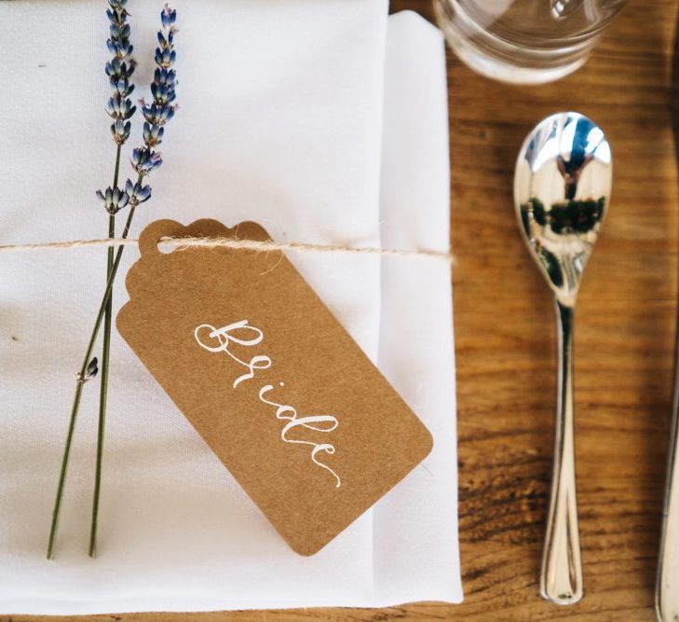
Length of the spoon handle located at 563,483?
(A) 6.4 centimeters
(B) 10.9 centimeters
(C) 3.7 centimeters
B

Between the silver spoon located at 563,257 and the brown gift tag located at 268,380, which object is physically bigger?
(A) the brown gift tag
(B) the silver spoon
B

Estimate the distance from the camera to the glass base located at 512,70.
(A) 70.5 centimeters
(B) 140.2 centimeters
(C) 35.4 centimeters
C

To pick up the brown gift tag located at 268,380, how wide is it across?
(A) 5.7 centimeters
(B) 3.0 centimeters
A

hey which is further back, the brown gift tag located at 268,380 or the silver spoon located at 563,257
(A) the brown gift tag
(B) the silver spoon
B

